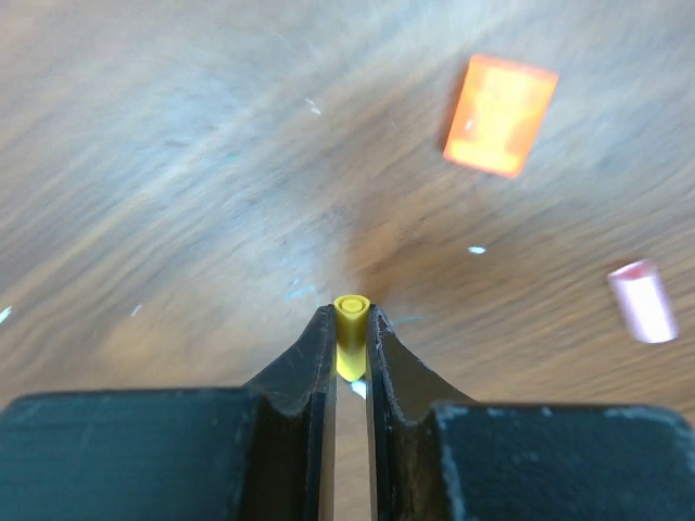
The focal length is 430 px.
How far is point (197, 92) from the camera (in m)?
0.15
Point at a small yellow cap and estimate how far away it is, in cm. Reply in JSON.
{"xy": [351, 323], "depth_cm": 13.6}
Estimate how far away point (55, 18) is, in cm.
14.2
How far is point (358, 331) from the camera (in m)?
0.14
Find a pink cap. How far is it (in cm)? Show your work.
Position in the image: (643, 301)
Edge pixels: (628, 264), (660, 342)
Size in the image = sqrt((660 - 628)^2 + (342 - 264)^2) = 84 px
Physical size: about 3.3 cm
Depth = focal length * physical size / size in the image = 430 * 3.3 / 84 = 16.9 cm
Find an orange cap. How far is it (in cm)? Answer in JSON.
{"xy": [500, 114], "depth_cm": 13.0}
